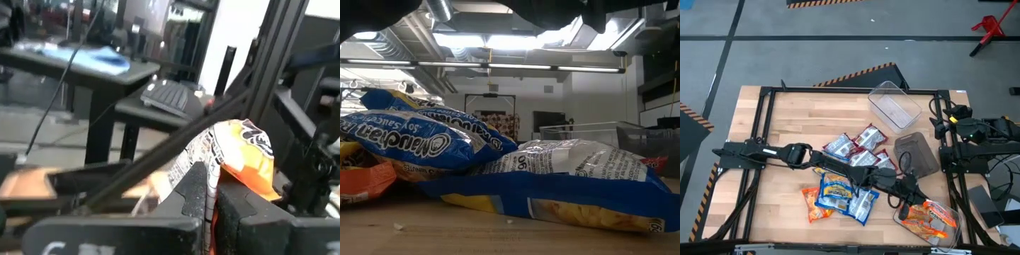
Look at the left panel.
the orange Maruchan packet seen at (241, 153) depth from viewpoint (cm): 8.9
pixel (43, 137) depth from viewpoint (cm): 225.3
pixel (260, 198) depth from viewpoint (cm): 6.7
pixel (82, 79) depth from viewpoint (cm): 66.0
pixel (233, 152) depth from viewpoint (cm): 8.9
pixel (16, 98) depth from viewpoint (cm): 277.0
